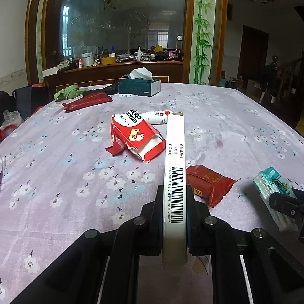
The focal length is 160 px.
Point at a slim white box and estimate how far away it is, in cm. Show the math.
Position in the image: (174, 170)
Opposite edges: (163, 189), (186, 189)
Apparent span = 186 − 163 = 23 px
Real span ≈ 1.4 cm
Distance = focal length × real span / apparent span = 160 × 1.4 / 23 = 9.7 cm
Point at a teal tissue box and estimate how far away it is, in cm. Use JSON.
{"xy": [139, 85], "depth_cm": 52.8}
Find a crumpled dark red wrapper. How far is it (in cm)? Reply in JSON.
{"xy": [209, 183], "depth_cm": 17.2}
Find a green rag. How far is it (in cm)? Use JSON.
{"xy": [69, 92], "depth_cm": 51.6}
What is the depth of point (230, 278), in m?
0.04
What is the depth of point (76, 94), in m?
0.54
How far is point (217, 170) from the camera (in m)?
0.24
